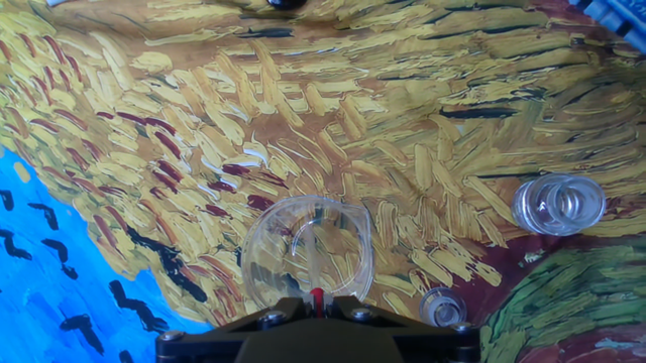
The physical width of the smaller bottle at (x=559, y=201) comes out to 4 centimeters.
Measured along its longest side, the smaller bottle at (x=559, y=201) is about 7 centimeters.
